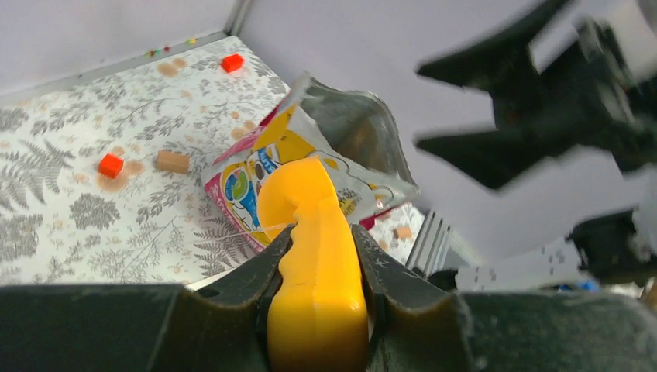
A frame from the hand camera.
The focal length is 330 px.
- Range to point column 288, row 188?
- about 18.3 cm
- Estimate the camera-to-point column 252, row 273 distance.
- about 8.9 cm
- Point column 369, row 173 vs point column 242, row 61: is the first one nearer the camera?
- yep
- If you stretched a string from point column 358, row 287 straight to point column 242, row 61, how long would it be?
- about 82.5 cm
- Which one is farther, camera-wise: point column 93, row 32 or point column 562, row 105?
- point column 93, row 32
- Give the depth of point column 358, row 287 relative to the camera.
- about 8.4 cm
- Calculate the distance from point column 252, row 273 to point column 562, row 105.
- about 22.2 cm
